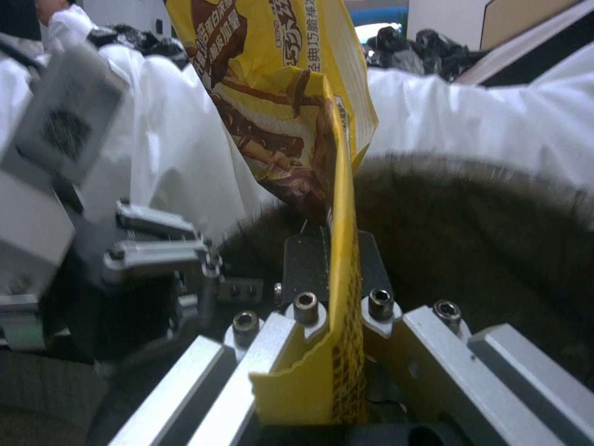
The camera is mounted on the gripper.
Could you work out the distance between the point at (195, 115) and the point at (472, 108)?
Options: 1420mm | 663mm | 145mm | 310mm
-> 310mm
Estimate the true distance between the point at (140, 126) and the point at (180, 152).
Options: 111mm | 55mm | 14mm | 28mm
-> 55mm
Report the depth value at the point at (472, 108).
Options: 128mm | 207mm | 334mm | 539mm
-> 334mm
